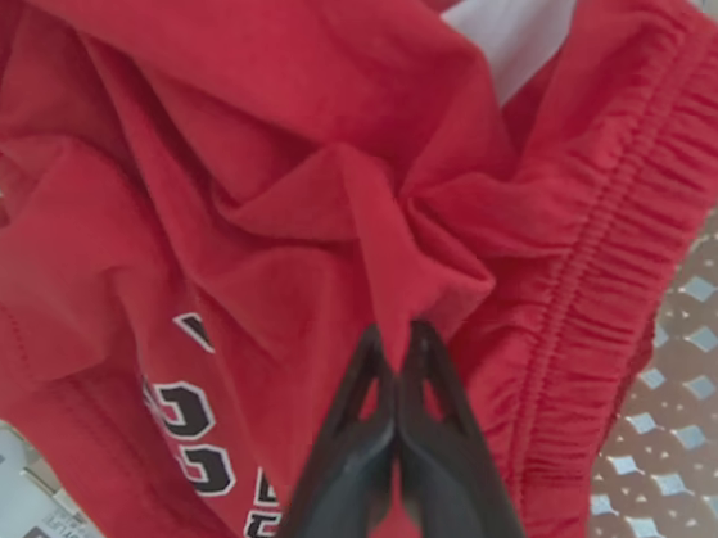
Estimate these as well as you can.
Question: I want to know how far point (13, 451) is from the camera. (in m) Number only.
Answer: 0.160

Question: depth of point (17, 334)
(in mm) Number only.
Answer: 140

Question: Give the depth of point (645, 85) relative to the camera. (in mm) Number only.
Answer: 99

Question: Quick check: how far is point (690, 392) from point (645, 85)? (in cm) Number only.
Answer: 8.2

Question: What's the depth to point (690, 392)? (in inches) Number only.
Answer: 5.7

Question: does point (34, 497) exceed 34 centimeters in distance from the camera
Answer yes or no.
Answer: no

